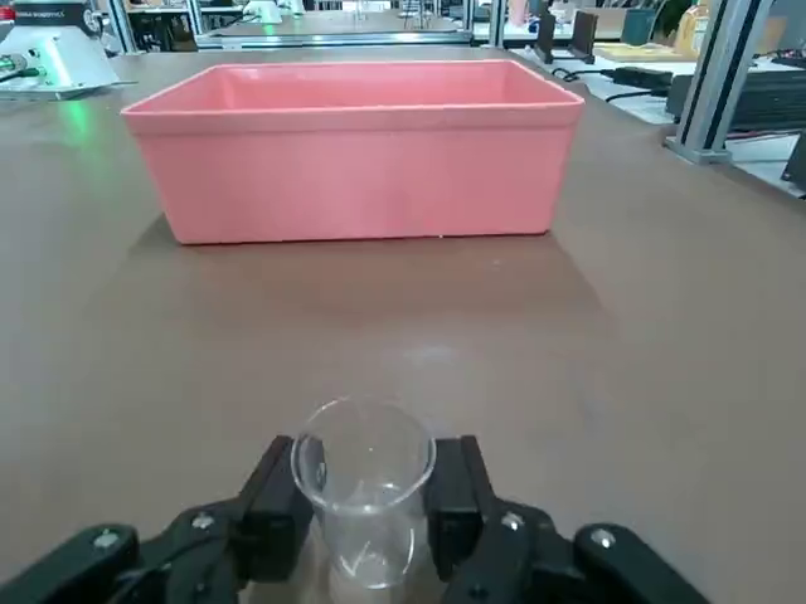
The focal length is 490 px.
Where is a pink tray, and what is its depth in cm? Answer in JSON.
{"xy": [281, 151], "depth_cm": 33.8}
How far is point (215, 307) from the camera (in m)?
0.310
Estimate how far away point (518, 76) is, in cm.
48.4
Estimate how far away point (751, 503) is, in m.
0.191
